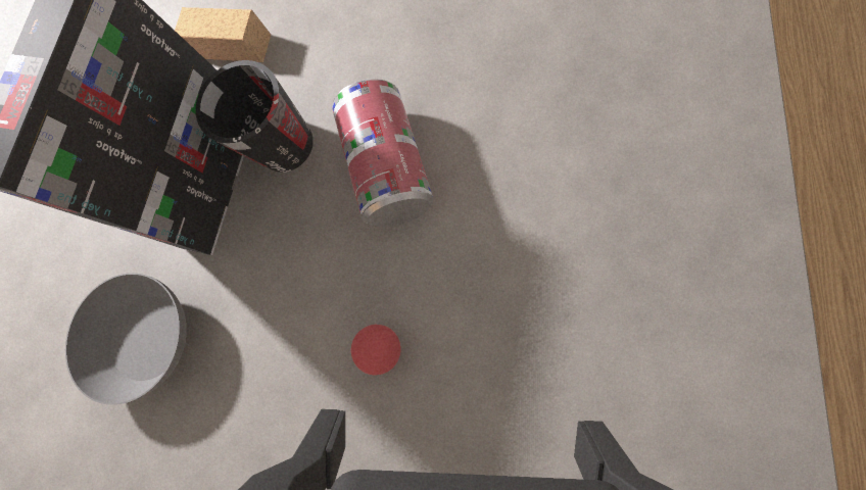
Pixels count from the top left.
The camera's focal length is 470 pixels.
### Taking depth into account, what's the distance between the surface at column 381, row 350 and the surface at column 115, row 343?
~28.5 cm.

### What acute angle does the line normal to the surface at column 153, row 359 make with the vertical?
~0 deg.

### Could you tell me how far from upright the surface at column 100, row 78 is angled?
~0 deg.

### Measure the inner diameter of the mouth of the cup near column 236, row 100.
~7.0 cm.

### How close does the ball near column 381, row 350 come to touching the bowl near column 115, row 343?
~15.9 cm.

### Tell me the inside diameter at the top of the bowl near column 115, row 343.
~11.7 cm.

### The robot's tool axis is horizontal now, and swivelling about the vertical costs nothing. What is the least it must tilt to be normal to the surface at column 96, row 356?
~40 deg.

